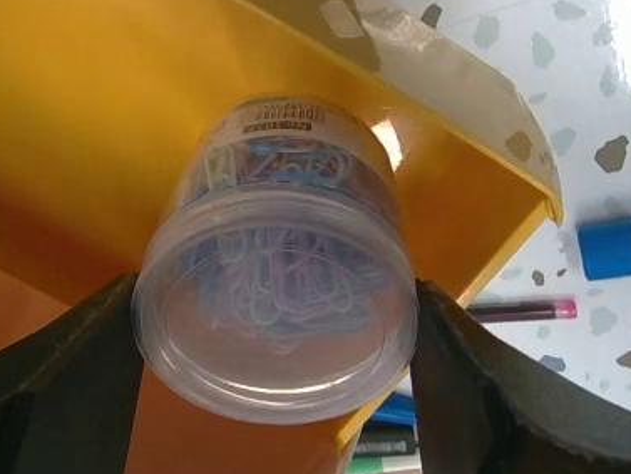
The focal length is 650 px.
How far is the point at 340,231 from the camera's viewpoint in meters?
0.124

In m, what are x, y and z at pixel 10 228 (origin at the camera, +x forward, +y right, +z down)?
(0.265, -0.124, -0.003)

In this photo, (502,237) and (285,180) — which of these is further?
(502,237)

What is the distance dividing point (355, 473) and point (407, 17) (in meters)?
0.341

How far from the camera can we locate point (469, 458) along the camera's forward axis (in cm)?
8.9

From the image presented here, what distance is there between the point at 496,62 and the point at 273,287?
21.6cm

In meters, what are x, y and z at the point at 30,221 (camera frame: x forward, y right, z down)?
(0.263, -0.115, -0.006)

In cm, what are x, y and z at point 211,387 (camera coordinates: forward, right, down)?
(13.5, -2.1, 3.0)

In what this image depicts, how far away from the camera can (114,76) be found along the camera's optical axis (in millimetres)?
227

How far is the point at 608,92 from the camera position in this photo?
0.300 m

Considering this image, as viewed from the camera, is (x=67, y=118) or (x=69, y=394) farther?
(x=67, y=118)

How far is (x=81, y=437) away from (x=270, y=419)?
0.048 meters

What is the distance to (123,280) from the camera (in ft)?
0.435

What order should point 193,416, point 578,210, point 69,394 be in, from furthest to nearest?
point 578,210, point 193,416, point 69,394

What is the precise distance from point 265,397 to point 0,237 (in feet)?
0.583

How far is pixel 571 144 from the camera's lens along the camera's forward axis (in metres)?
0.316

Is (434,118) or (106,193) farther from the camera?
(106,193)

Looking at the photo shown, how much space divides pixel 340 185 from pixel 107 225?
0.516ft

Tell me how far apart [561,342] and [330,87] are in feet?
0.777

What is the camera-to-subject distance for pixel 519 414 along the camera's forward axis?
7.5 centimetres

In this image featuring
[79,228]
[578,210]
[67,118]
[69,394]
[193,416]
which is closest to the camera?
[69,394]

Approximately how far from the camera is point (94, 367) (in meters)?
0.105

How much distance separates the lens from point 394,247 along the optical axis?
12.7 centimetres
